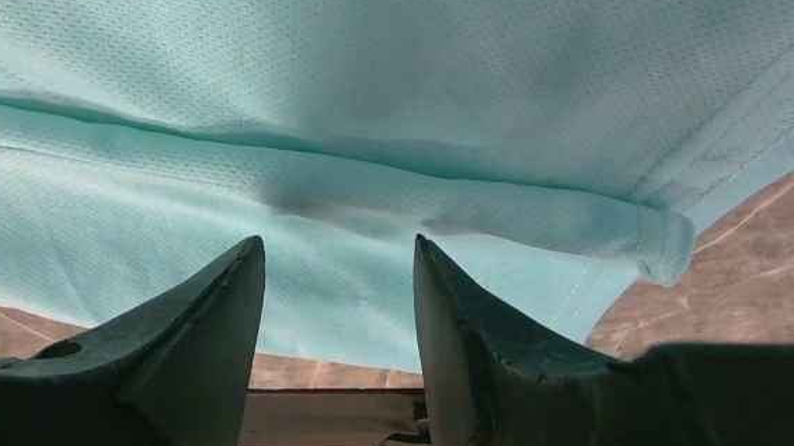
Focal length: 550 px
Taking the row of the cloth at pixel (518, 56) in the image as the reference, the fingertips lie below it.
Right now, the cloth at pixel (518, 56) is 69 mm from the gripper tips.
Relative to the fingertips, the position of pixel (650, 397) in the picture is lower.
